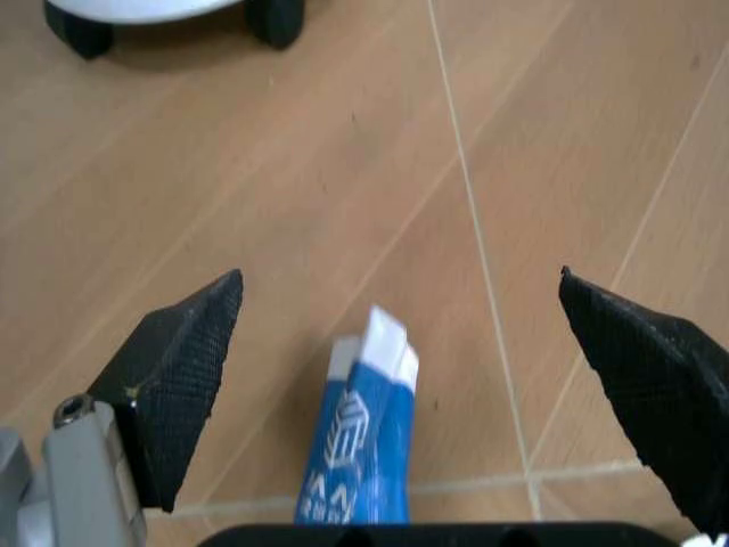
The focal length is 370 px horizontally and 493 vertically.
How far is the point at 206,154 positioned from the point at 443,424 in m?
0.275

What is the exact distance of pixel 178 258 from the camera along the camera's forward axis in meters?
0.301

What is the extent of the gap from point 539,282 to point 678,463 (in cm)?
20.3

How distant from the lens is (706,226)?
0.276 m

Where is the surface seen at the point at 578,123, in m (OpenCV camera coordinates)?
(0.194, -0.102, 0.325)

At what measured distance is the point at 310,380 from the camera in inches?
9.96

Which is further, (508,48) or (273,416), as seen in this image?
(508,48)

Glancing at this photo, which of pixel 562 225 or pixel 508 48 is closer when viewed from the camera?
pixel 562 225

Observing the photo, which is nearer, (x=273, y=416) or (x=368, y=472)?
(x=368, y=472)

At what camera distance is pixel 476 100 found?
34.4cm

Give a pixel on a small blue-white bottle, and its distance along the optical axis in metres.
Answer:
(365,438), 0.186 metres

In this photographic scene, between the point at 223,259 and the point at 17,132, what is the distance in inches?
10.93

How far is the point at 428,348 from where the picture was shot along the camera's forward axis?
10.06 inches

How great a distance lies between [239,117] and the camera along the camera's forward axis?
0.360 meters

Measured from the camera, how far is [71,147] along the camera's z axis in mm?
362

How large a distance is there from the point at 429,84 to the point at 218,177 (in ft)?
0.692

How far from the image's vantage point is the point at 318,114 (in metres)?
0.353

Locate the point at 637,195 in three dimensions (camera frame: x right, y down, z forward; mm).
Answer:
(222, -48, 291)
